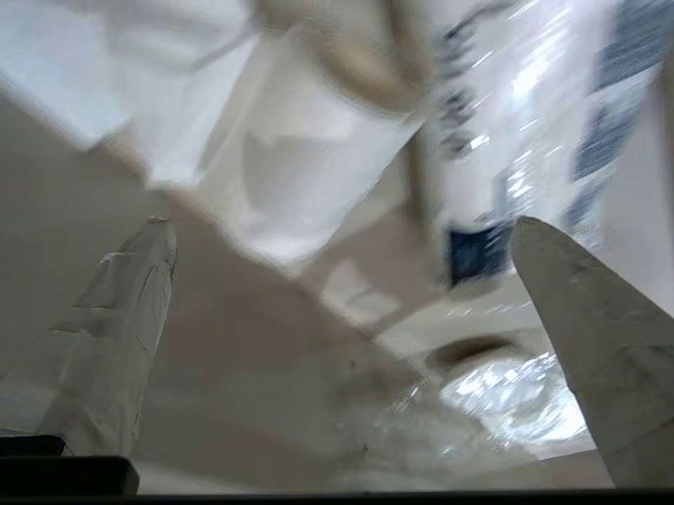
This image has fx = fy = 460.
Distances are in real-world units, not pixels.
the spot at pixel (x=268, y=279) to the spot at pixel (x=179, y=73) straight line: 15.7 cm
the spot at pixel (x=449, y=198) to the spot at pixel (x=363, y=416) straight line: 18.9 cm
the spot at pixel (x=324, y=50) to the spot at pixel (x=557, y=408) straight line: 47.6 cm
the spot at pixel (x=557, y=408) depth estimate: 50.3 cm
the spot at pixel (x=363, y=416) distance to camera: 33.7 cm
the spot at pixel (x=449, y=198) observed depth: 22.8 cm
